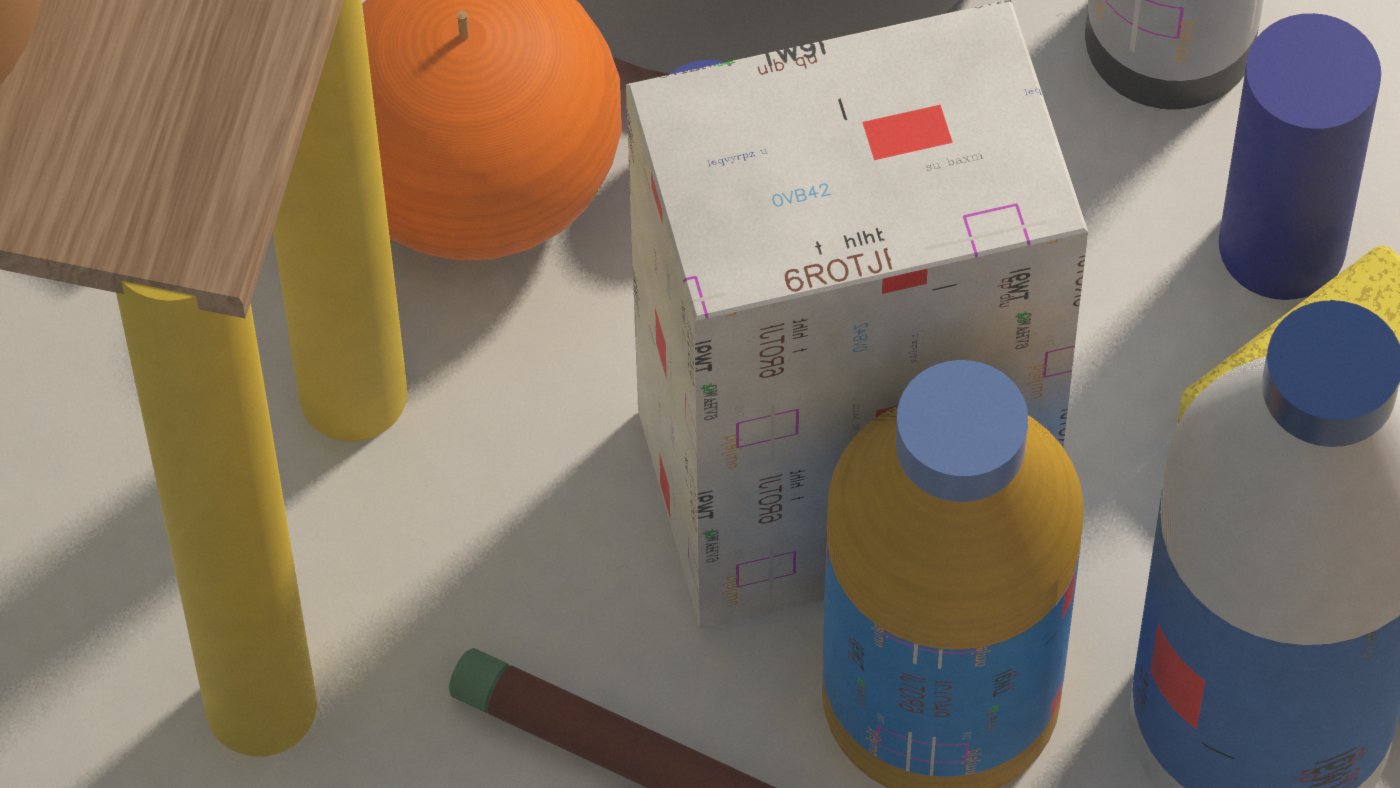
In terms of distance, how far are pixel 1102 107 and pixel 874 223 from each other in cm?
22.0

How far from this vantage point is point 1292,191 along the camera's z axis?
135.9 cm

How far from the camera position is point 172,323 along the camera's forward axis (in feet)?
3.768

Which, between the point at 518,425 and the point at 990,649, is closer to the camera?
the point at 990,649

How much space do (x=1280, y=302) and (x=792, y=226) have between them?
8.70 inches

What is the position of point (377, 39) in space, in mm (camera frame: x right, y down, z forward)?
(-82, -90, 1369)

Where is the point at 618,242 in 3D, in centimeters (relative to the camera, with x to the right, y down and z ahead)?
(-2.2, -4.0, 141.8)

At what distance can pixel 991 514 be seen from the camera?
1.237 m

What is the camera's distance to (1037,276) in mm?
1243

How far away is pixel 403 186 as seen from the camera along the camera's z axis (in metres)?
1.366

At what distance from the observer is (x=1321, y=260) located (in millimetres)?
1393

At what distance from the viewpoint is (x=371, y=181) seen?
1287mm

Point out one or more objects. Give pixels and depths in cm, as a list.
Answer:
- box [835,273]: 122.5 cm
- cylinder [1298,155]: 134.3 cm

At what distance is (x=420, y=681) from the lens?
4.457ft

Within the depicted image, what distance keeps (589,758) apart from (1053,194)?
8.06 inches

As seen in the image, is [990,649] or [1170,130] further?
[1170,130]

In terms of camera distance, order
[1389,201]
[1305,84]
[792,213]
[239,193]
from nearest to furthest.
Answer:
[239,193] < [792,213] < [1305,84] < [1389,201]

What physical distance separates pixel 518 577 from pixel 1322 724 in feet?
0.718
